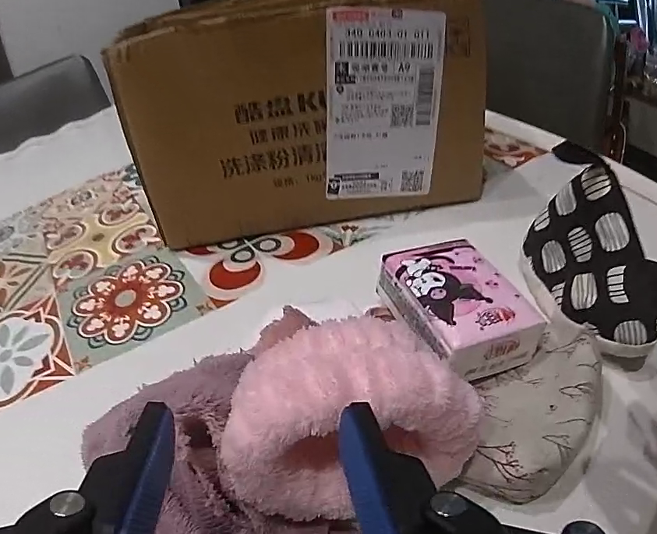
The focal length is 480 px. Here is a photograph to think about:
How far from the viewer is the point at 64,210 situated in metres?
0.407

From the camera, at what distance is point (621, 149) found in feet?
4.304

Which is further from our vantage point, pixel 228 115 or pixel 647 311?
pixel 228 115

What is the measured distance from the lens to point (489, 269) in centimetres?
22.6

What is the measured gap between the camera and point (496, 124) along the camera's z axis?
461 mm

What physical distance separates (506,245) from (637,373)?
12.3 cm

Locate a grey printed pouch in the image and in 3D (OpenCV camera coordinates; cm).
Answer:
(543,426), at (8.6, 6.0, 16.7)

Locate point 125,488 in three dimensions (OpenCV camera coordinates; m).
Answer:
(-0.037, 0.042, 0.077)

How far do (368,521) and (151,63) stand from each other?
25.1 cm

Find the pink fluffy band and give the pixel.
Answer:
[333, 407]

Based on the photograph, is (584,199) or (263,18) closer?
(584,199)

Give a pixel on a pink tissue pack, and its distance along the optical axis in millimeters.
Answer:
[461, 309], 198 millimeters

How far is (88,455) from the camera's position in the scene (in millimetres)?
171

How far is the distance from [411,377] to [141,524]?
85 mm

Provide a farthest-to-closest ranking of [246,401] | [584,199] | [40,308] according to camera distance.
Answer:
[40,308] → [584,199] → [246,401]

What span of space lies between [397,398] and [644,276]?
0.146 m

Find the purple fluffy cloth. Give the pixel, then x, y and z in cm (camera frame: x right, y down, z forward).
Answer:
(200, 504), at (-3.9, 7.6, 13.6)

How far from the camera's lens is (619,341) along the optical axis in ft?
0.653

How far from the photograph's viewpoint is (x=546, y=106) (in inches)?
19.60

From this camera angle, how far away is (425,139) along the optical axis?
11.97 inches

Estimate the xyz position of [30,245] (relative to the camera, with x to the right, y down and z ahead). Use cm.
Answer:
(-25.9, -2.2, 36.3)
